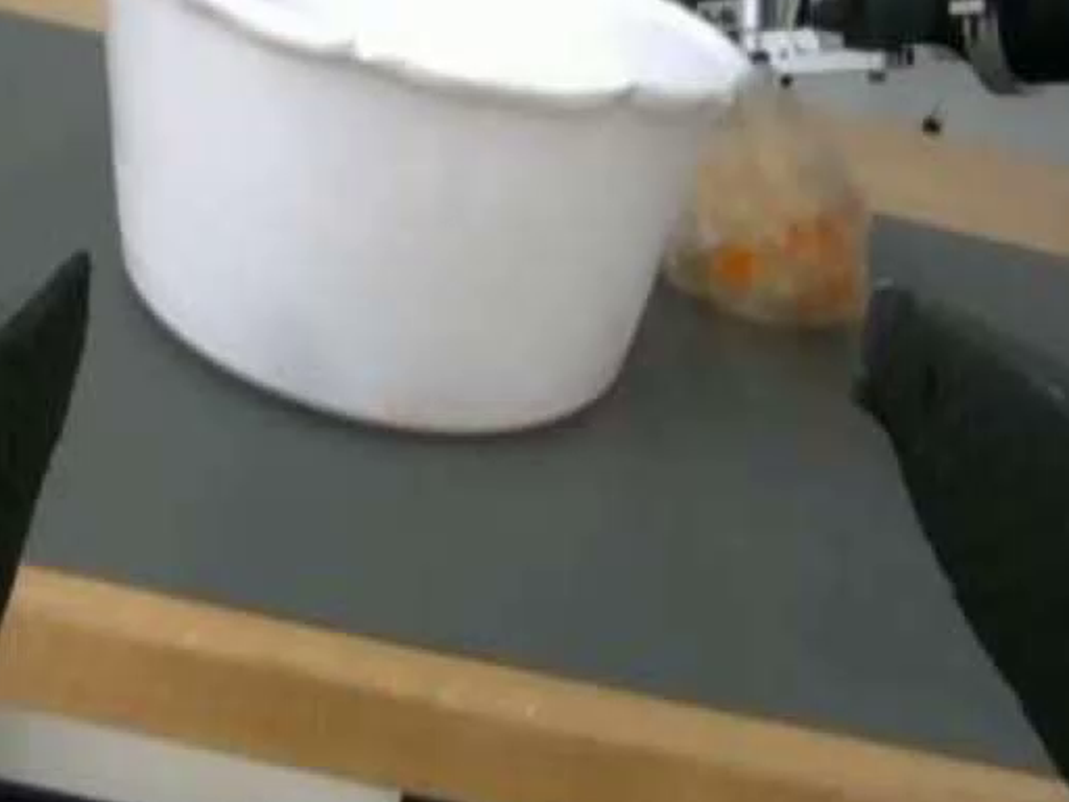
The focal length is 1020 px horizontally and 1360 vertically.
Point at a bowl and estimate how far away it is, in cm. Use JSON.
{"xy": [397, 193], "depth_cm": 28.7}
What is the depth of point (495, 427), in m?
0.34
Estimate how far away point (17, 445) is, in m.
0.11
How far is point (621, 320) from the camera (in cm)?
34.8
